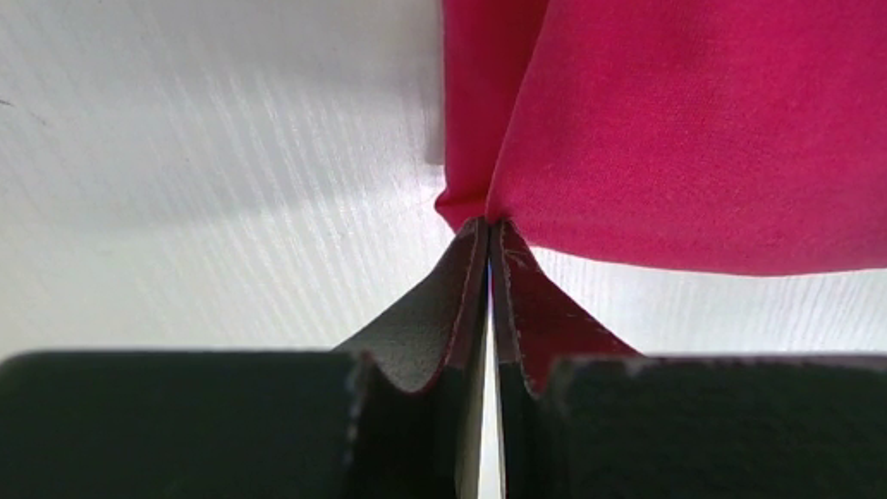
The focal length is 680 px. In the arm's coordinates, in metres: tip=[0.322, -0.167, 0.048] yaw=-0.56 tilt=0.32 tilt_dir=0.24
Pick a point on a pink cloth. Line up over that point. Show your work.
Pink cloth: at (715, 23)
Going straight down, the gripper lands at: (476, 186)
Error right in the image: about 0.039 m
Error up in the image: about 0.051 m
Image right, in the arm's axes = (cos(yaw), sin(yaw)) = (cos(-0.56), sin(-0.56)) = (0.847, -0.531)
Image up, in the arm's axes = (-sin(yaw), cos(yaw)) = (0.531, 0.847)
Move = error right * image right + error up * image up = 0.039 * (0.847, -0.531) + 0.051 * (0.531, 0.847) = (0.060, 0.022) m
New position = tip + move = (0.322, -0.167) + (0.060, 0.022) = (0.382, -0.145) m
Distance to move = sqrt(0.060^2 + 0.022^2) = 0.064 m
Lined up to begin with (within 0.02 m)? 0.064 >= 0.02, so no
